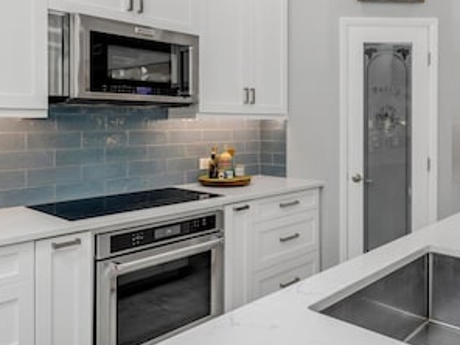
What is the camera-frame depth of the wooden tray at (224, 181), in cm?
300.6
